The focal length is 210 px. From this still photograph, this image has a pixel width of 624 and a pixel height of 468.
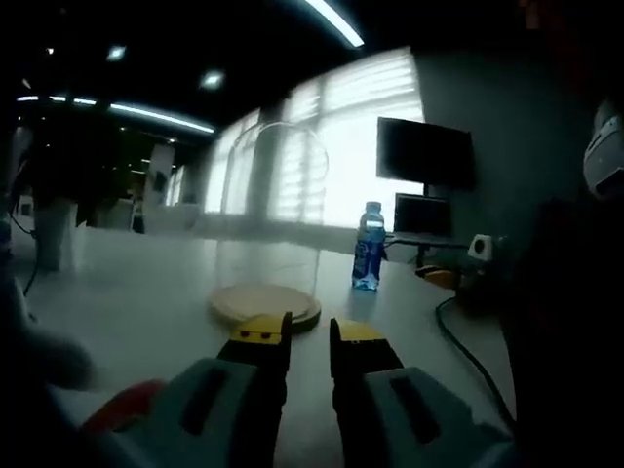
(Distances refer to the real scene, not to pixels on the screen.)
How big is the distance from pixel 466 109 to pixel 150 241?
83.56 inches

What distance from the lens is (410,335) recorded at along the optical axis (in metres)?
0.23

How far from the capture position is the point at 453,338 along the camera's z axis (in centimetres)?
20.0

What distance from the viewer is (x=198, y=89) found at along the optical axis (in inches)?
90.33

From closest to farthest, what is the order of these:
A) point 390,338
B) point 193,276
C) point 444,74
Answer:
point 390,338 → point 193,276 → point 444,74

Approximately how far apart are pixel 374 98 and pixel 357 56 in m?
0.83

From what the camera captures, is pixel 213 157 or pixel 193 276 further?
pixel 213 157

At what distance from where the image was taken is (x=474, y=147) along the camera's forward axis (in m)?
1.06

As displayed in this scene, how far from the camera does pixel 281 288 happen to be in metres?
0.27

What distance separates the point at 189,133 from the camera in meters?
3.56

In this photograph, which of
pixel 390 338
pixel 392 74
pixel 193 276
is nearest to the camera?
pixel 390 338

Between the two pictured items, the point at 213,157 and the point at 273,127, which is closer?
the point at 273,127

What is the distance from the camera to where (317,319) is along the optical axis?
0.893 ft

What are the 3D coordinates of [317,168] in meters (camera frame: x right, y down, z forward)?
(0.001, -0.079, 0.275)

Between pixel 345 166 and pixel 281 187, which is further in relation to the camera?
pixel 345 166

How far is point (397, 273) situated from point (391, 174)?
0.59 meters

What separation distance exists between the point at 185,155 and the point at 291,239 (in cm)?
566.2

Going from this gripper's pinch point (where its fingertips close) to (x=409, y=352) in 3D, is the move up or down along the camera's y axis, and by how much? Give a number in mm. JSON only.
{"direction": "down", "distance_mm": 100}

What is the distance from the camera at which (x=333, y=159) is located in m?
1.91

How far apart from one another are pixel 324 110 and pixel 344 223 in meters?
1.32

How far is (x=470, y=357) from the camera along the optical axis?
147 millimetres

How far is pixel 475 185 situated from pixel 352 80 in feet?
5.64

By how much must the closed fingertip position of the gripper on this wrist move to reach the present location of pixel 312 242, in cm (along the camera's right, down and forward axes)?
(-0.4, -2.7, 16.3)

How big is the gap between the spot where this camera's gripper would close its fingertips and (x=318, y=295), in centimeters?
29.0

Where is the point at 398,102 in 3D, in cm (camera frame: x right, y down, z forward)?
(73.1, -110.3, 150.7)

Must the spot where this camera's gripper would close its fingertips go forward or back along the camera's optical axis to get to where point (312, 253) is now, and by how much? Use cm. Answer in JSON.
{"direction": "forward", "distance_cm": 16.5}

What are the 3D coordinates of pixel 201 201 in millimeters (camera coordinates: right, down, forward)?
(-2495, -527, 3934)
